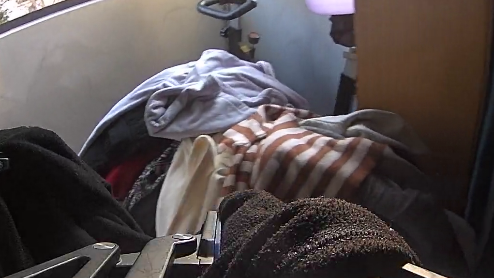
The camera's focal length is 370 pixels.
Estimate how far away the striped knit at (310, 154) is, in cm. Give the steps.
Actual size ≈ 25.3 cm
Edges: (218, 148), (378, 160)
Apparent size = √((378 - 218)² + (160 - 148)²) = 160 px
Distance = focal length · actual size / apparent size = 370 · 25.3 / 160 = 58.5 cm
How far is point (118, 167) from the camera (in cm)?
79.9
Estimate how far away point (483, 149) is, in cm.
62.2
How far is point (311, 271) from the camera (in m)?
0.072
